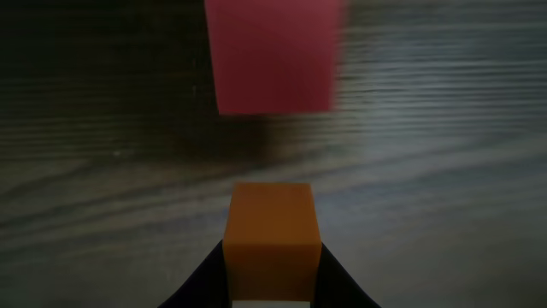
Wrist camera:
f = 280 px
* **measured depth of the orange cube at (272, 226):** 8.3 centimeters
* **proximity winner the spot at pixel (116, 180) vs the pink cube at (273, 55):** the pink cube at (273, 55)
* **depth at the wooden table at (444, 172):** 13.1 centimeters
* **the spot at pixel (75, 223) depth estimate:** 14.6 centimeters
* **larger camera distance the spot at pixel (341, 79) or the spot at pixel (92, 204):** the spot at pixel (92, 204)
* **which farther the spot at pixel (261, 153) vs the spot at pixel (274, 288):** the spot at pixel (261, 153)
